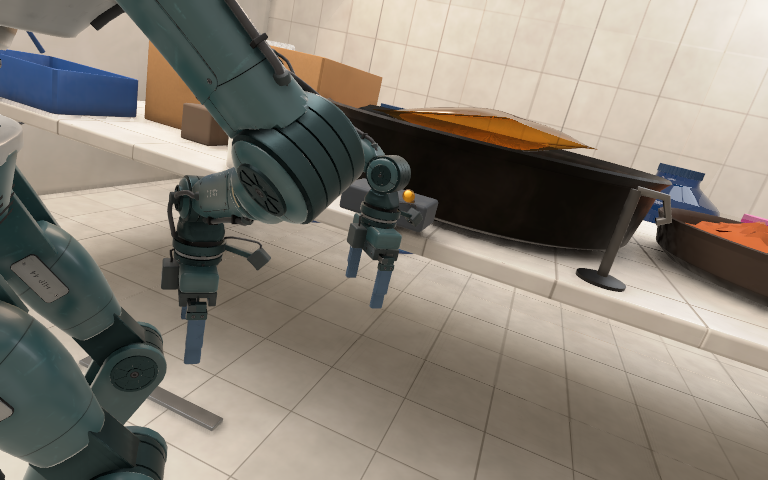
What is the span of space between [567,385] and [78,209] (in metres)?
2.785

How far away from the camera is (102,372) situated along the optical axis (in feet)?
2.510

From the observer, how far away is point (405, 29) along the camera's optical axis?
3722 mm

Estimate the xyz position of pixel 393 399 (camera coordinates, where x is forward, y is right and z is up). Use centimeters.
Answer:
(161.4, 3.4, -57.5)

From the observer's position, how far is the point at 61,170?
275.1cm

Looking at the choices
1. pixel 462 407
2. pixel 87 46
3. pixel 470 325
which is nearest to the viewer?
pixel 462 407

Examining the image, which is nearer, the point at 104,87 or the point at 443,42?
the point at 104,87

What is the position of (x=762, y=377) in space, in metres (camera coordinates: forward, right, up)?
(2.539, 2.145, -0.779)

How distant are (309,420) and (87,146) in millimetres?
2486

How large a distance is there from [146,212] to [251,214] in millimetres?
2736

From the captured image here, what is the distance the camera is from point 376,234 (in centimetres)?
72.9

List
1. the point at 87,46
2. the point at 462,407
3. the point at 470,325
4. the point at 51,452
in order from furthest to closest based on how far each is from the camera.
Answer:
the point at 87,46
the point at 470,325
the point at 462,407
the point at 51,452

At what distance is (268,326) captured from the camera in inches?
74.17

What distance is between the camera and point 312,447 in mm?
1320

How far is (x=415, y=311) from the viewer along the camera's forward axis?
7.662 feet

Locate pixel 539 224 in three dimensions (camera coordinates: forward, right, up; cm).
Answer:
(112.2, 38.9, 3.9)

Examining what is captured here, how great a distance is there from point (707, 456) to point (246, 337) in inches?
72.37

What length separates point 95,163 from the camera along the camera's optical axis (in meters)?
2.948

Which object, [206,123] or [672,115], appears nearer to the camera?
[206,123]

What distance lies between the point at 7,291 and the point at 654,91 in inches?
149.32

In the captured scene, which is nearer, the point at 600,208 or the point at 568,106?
the point at 600,208

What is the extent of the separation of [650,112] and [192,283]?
360.6 cm

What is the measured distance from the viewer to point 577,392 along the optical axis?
76.43 inches
